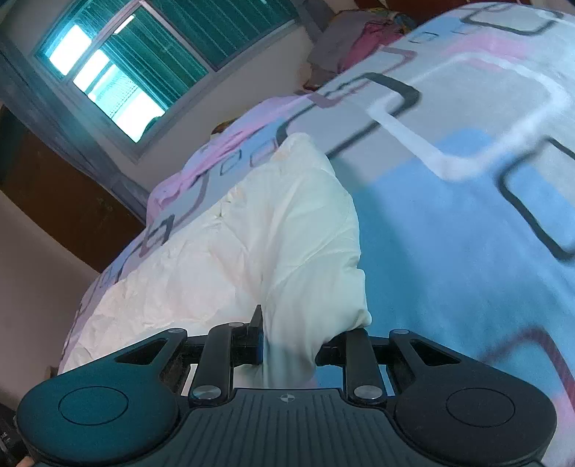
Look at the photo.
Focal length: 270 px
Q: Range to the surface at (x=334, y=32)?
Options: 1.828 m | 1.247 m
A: 1.247 m
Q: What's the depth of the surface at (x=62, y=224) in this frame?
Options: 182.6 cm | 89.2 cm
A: 182.6 cm
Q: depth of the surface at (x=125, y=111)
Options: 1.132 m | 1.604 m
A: 1.604 m
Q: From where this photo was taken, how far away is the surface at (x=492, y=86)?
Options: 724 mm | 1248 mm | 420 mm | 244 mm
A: 244 mm
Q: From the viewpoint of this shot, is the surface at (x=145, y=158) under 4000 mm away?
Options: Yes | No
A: Yes
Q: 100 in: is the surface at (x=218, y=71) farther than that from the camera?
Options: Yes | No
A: No
